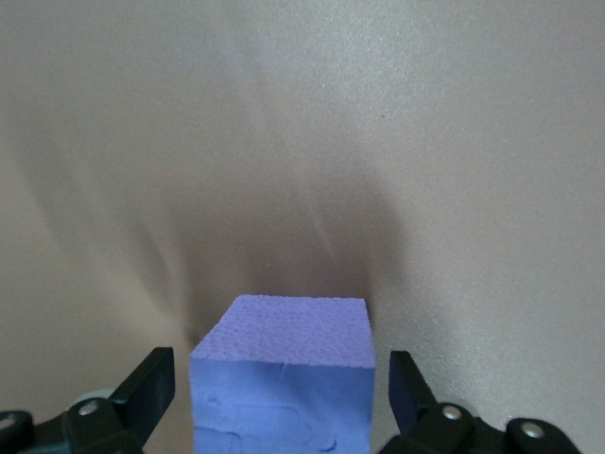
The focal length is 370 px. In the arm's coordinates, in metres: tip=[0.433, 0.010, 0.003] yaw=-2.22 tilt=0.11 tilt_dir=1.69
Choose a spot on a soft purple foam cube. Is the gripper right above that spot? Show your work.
Soft purple foam cube: pixel (282, 371)
Going straight down, the gripper lands at: (282, 369)
Gap right in the image ≈ 0.007 m
Gap up in the image ≈ 0.025 m
Image right, in the arm's axes = (cos(yaw), sin(yaw)) = (cos(-2.22), sin(-2.22)) = (-0.605, -0.797)
Image up, in the arm's axes = (-sin(yaw), cos(yaw)) = (0.797, -0.605)
Move = gap right × image right + gap up × image up = 0.007 × (-0.605, -0.797) + 0.025 × (0.797, -0.605) = (0.016, -0.021) m
New position = tip + move = (0.433, 0.010) + (0.016, -0.021) = (0.449, -0.011) m
Length of the move = √(0.016² + (-0.021)²) = 0.026 m
Lined up (within 0.02 m)? 0.026 ≥ 0.02, so no
